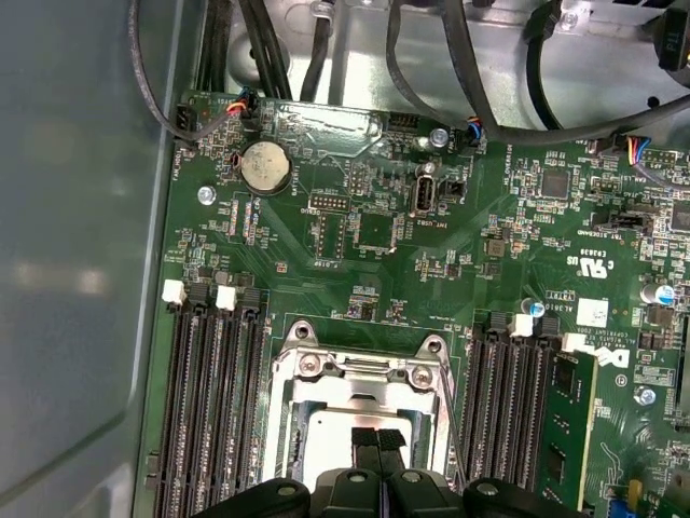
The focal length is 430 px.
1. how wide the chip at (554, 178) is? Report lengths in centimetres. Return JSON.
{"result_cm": 1.1}
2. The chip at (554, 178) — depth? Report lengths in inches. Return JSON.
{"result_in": 7.1}
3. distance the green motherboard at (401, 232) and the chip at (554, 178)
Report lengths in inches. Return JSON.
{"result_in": 2.7}
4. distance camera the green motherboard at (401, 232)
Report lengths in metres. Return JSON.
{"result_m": 0.180}
